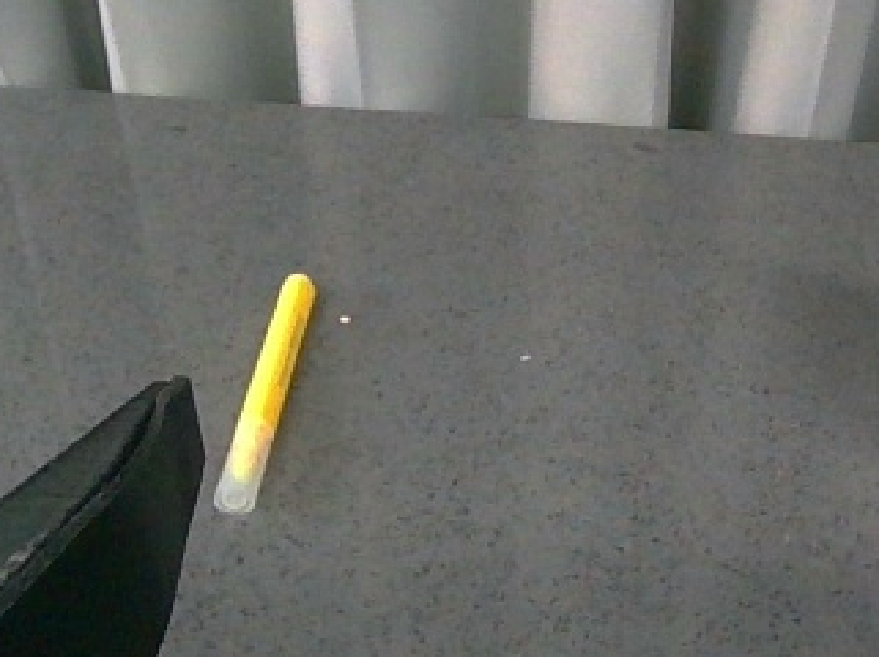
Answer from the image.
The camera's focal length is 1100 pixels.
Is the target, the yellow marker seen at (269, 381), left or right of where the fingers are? Pretty sure it's left.
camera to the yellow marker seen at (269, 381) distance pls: I'd say 17.7 inches.
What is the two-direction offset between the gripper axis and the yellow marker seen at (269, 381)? You'd move 4.5 inches left and 8.8 inches down.
